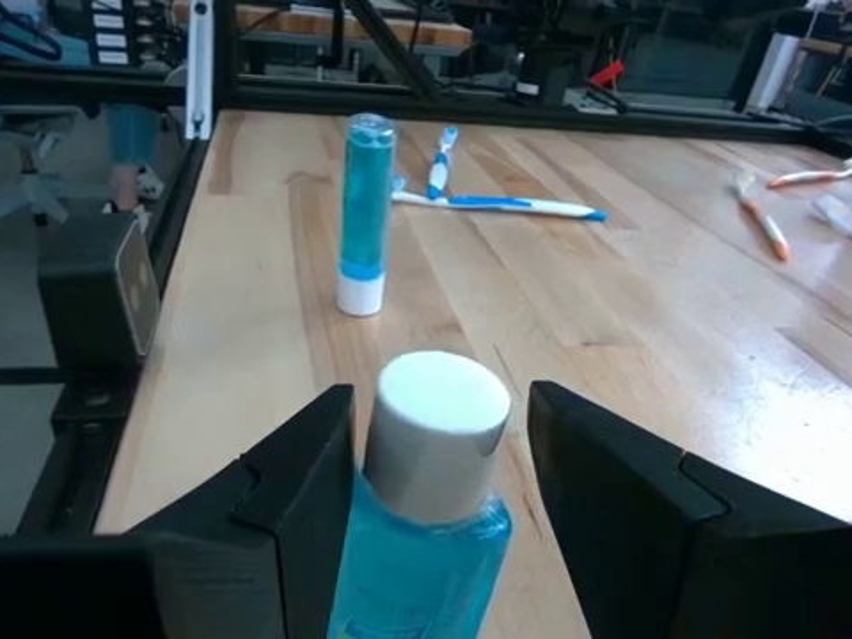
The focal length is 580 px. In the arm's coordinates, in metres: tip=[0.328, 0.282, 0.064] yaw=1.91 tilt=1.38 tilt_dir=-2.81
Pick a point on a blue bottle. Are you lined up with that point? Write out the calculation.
Blue bottle: at (433, 480)
Spot straight below the gripper: (454, 411)
Error right in the image ≈ -0.005 m
Error up in the image ≈ -0.020 m
Image right, in the arm's axes = (cos(yaw), sin(yaw)) = (cos(1.91), sin(1.91)) = (-0.333, 0.943)
Image up, in the arm's axes = (-sin(yaw), cos(yaw)) = (-0.943, -0.333)
Move = error right × image right + error up × image up = -0.005 × (-0.333, 0.943) + (-0.020) × (-0.943, -0.333) = (0.021, 0.002) m
New position = tip + move = (0.328, 0.282) + (0.021, 0.002) = (0.349, 0.284) m
Length of the move = √(0.021² + 0.002²) = 0.021 m
Lined up (within 0.02 m)? 0.021 ≥ 0.02, so no
